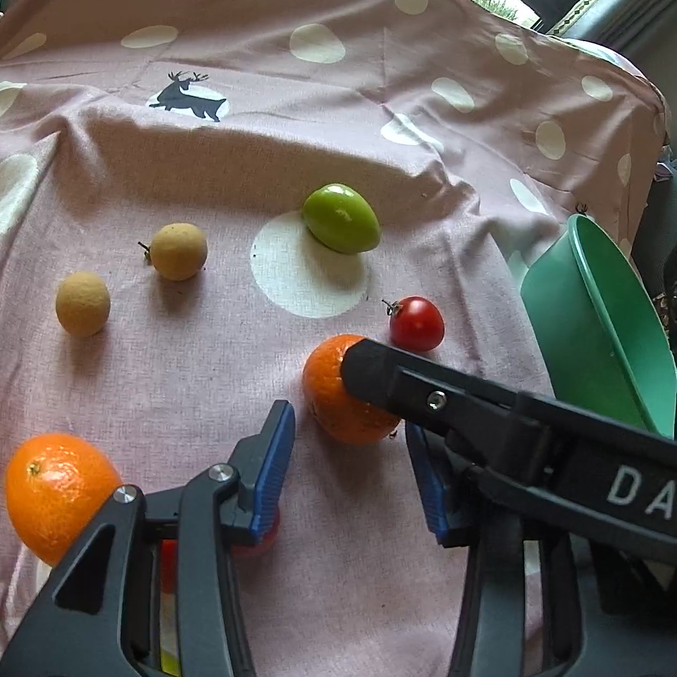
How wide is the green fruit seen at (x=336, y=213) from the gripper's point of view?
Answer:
~0.033 metres.
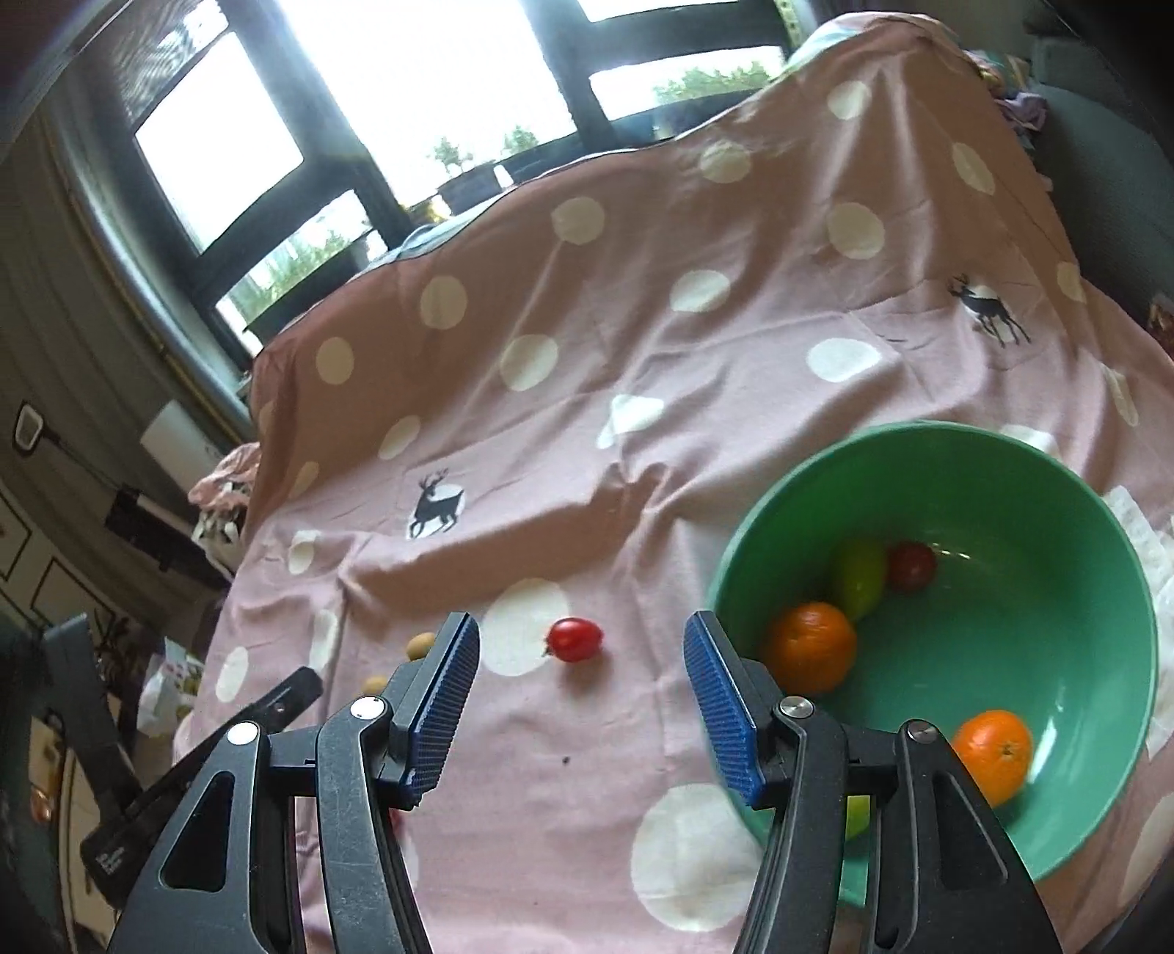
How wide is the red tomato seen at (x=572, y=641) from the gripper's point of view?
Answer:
~0.029 metres.
